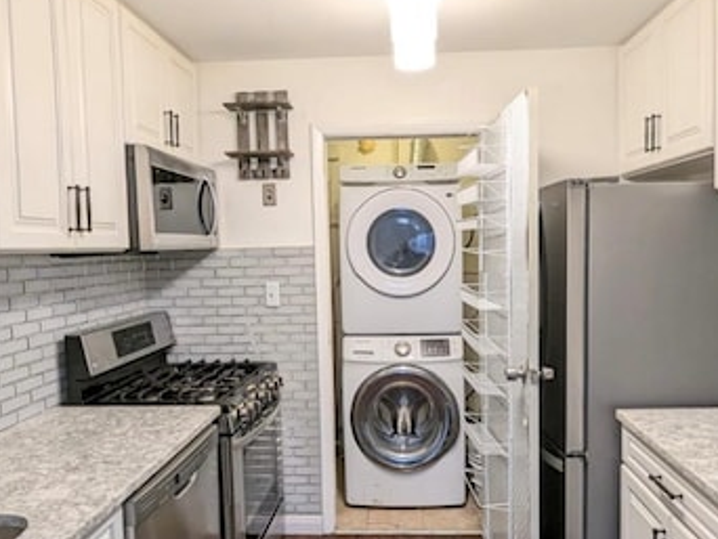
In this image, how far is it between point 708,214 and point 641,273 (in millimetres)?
296

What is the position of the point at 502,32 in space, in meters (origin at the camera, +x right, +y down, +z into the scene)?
(0.63, -1.03, 2.78)

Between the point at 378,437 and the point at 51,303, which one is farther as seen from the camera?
the point at 378,437

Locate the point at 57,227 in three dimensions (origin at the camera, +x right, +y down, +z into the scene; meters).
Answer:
(-0.88, -0.12, 1.90)

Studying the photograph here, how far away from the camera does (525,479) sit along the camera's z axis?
2.31m

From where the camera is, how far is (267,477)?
2.86 m

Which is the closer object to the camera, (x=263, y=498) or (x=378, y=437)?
(x=263, y=498)

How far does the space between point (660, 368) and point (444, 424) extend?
5.06ft

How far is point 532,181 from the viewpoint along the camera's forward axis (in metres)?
2.10

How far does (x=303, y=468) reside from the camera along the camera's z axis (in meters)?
3.23

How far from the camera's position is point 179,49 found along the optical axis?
2.97 meters

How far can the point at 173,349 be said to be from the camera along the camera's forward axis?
10.6 feet

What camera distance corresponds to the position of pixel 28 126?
177 cm

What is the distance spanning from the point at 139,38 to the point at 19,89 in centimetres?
90

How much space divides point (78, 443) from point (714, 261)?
2099mm

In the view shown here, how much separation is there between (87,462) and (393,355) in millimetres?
1987

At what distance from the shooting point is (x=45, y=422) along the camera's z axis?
2123 millimetres

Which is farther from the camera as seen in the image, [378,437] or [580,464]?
[378,437]

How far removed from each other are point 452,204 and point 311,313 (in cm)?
99

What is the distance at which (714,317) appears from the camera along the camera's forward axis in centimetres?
214

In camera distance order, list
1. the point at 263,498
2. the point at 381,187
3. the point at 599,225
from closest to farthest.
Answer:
the point at 599,225, the point at 263,498, the point at 381,187

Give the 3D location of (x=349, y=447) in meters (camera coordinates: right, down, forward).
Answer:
(-0.05, 0.98, 3.54)

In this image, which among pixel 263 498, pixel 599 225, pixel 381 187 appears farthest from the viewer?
pixel 381 187
